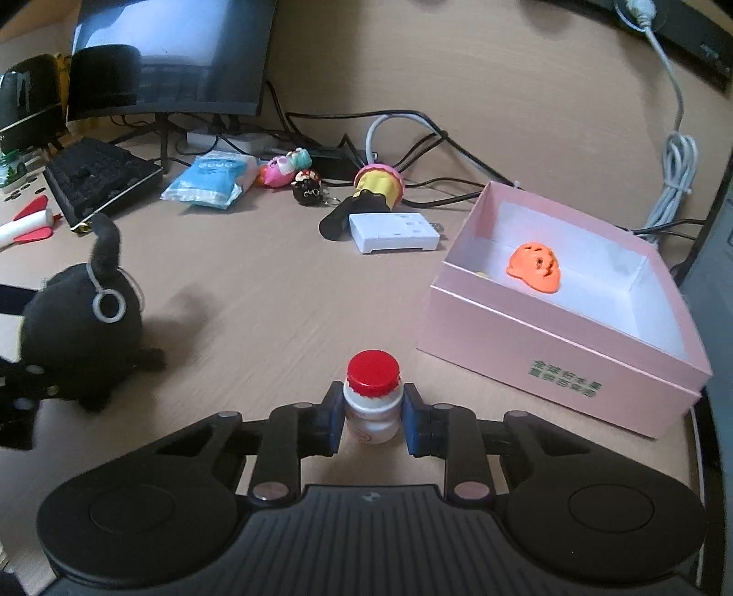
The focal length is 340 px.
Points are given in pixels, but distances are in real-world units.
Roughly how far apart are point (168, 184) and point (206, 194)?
0.444 feet

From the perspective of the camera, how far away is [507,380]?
20.6cm

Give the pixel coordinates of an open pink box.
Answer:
(563, 352)

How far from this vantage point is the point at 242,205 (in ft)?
1.16

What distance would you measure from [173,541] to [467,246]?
0.935 feet

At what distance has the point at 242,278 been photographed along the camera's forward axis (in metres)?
0.26

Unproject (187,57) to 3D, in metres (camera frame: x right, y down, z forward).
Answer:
(-0.271, -0.375, 0.339)

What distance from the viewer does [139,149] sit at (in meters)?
0.49

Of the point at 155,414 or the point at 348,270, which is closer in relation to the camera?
the point at 155,414

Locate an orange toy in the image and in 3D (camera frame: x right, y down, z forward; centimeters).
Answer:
(533, 259), at (15.1, -4.9, 28.9)

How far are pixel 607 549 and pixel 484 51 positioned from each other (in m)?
0.46

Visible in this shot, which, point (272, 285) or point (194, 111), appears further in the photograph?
point (194, 111)

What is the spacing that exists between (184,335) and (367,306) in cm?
13.4

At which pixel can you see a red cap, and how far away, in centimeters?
[373,373], 12.9 centimeters

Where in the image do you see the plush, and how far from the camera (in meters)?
(79,329), 0.125 meters

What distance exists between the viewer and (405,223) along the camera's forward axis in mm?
323

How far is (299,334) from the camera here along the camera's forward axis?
22.3 cm

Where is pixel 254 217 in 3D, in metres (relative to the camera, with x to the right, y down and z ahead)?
(-0.123, -0.100, 0.335)

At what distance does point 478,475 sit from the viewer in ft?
0.20

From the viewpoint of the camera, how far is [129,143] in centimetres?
51.7

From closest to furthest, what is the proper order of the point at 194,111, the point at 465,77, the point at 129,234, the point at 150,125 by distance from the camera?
1. the point at 129,234
2. the point at 465,77
3. the point at 194,111
4. the point at 150,125
